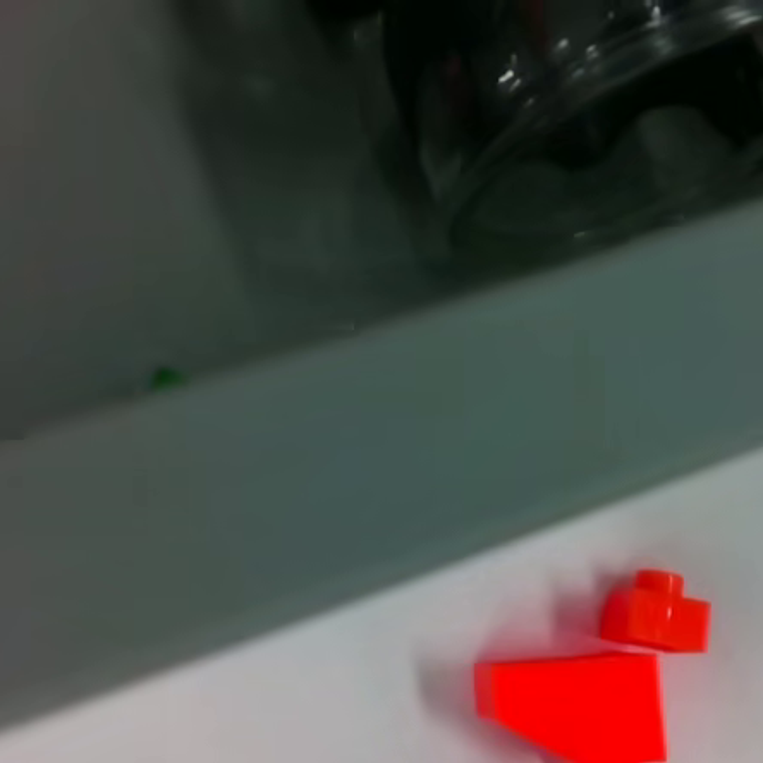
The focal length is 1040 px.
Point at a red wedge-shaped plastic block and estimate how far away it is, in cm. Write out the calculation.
Location: (588, 708)
Endpoints: (507, 728), (663, 716)
Apparent size = √((663 - 507)² + (728 - 716)²) = 156 px
Physical size ≈ 2.9 cm
Depth = focal length · physical size / apparent size = 1040 · 2.9 / 156 = 19.3 cm
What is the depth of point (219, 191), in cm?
20.1
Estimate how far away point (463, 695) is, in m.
0.196
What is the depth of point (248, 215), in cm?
20.2
